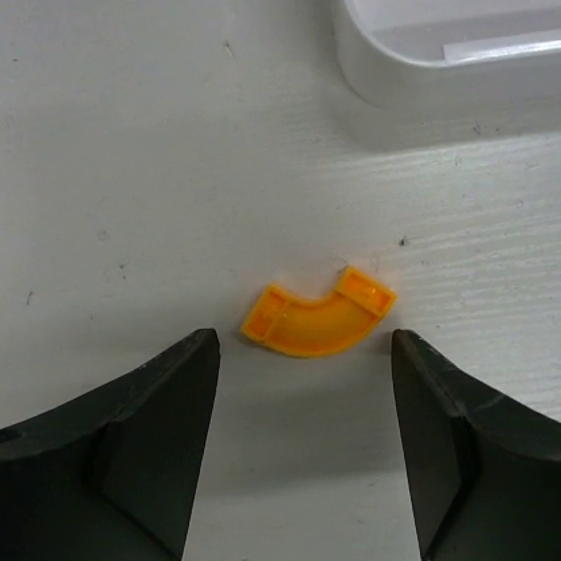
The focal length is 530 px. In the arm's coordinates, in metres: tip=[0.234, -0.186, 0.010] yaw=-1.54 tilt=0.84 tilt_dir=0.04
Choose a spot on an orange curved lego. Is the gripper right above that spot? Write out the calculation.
Orange curved lego: pixel (297, 326)
Where the gripper would land: (311, 341)
Gap right in the image ≈ -0.004 m
Gap up in the image ≈ 0.004 m
Image right, in the arm's axes = (cos(yaw), sin(yaw)) = (cos(-1.54), sin(-1.54)) = (0.031, -1.000)
Image up, in the arm's axes = (-sin(yaw), cos(yaw)) = (1.000, 0.031)
Move = gap right × image right + gap up × image up = -0.004 × (0.031, -1.000) + 0.004 × (1.000, 0.031) = (0.004, 0.004) m
Goal = tip + move = (0.234, -0.186) + (0.004, 0.004) = (0.238, -0.182) m
Distance to move = √(0.004² + 0.004²) = 0.006 m
Lined up (within 0.02 m)? 0.006 < 0.02, so yes
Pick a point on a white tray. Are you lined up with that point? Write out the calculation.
White tray: pixel (434, 27)
Where the gripper would land: (311, 341)
Gap right in the image ≈ 0.035 m
Gap up in the image ≈ 0.086 m
Image right, in the arm's axes = (cos(yaw), sin(yaw)) = (cos(-1.54), sin(-1.54)) = (0.031, -1.000)
Image up, in the arm's axes = (-sin(yaw), cos(yaw)) = (1.000, 0.031)
Move = gap right × image right + gap up × image up = 0.035 × (0.031, -1.000) + 0.086 × (1.000, 0.031) = (0.087, -0.032) m
Goal = tip + move = (0.234, -0.186) + (0.087, -0.032) = (0.321, -0.218) m
Distance to move = √(0.087² + (-0.032)²) = 0.093 m
Lined up (within 0.02 m)? 0.093 ≥ 0.02, so no
